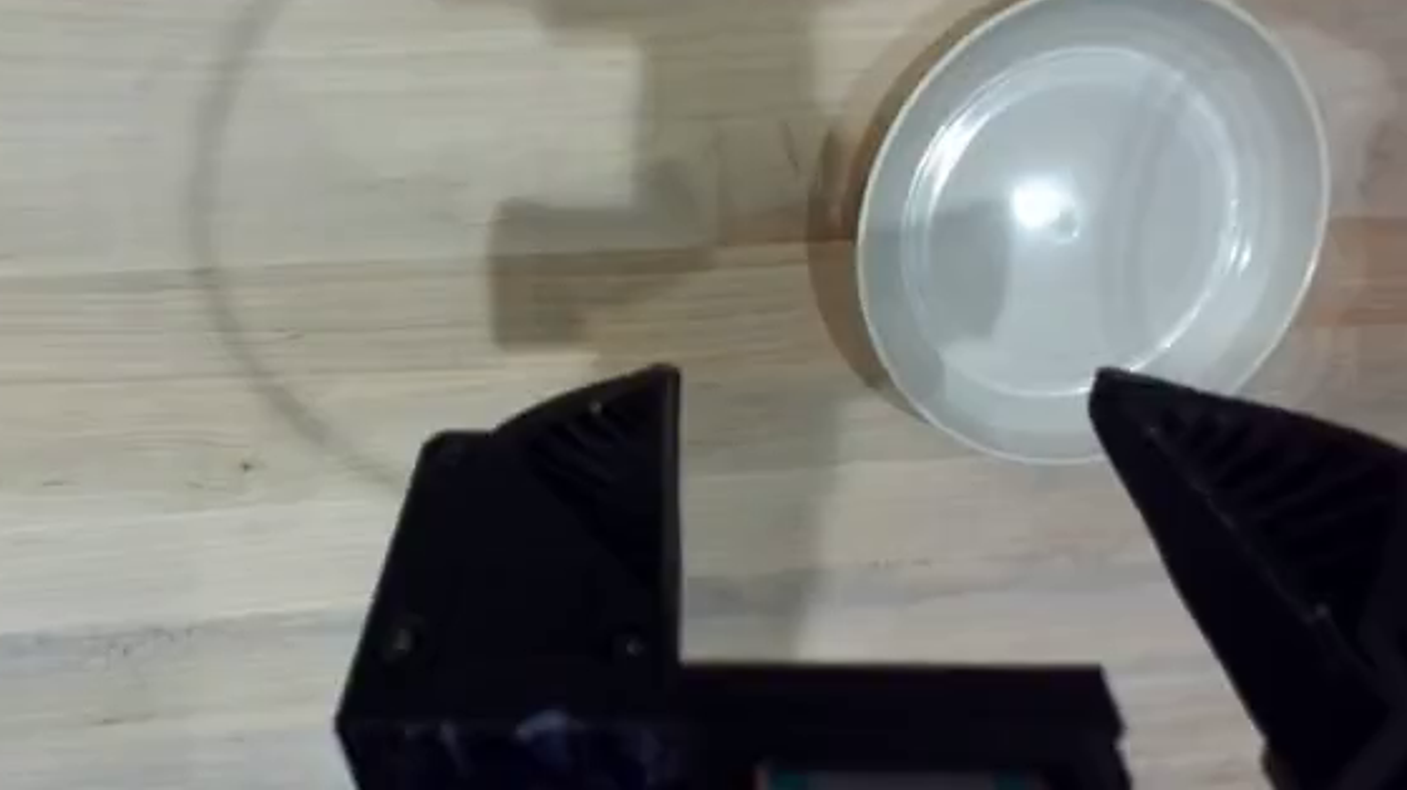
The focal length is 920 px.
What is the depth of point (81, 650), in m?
0.35
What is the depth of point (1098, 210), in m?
0.35
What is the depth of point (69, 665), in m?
0.35
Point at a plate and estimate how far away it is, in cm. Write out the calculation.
Position in the image: (1091, 215)
Edges: (862, 315), (1319, 110)
Apparent size = sqrt((1319 - 862)^2 + (315 - 110)^2) = 501 px
Actual size: about 18.8 cm
Depth = focal length * actual size / apparent size = 920 * 18.8 / 501 = 34.5 cm
